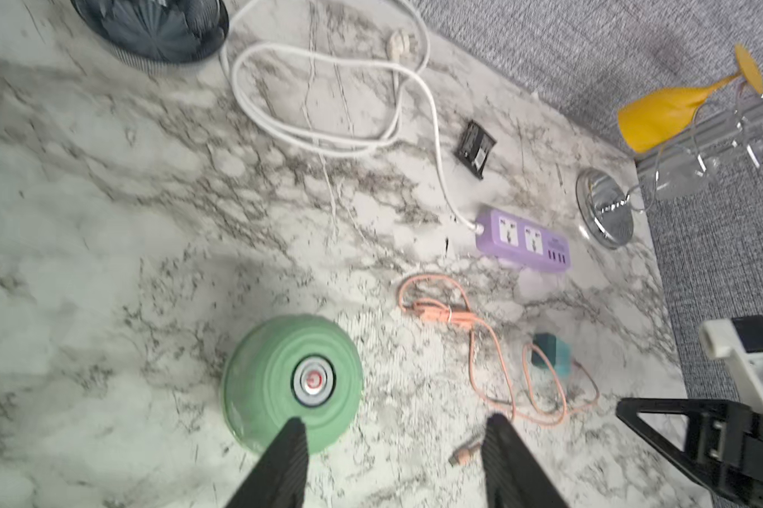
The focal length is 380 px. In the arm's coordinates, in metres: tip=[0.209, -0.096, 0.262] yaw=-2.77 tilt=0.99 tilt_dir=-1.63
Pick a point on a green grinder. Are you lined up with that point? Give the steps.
Green grinder: at (290, 383)
Where the gripper would land, going straight down: (251, 408)
Gap right in the picture ~ 0.017 m
Gap up in the picture ~ 0.011 m
Picture right, in the arm's axes = (cos(yaw), sin(yaw)) = (cos(-2.77), sin(-2.77)) = (-0.932, -0.363)
Picture up, in the arm's axes = (-sin(yaw), cos(yaw)) = (0.363, -0.932)
Move = gap right * picture right + gap up * picture up = 0.017 * (-0.932, -0.363) + 0.011 * (0.363, -0.932) = (-0.012, -0.016) m
New position = tip + move = (0.209, -0.096) + (-0.012, -0.016) = (0.197, -0.112) m
Length of the move = sqrt((-0.012)**2 + (-0.016)**2) = 0.02000 m
Lined up (within 0.02 m)? 0.02000 >= 0.02, so no
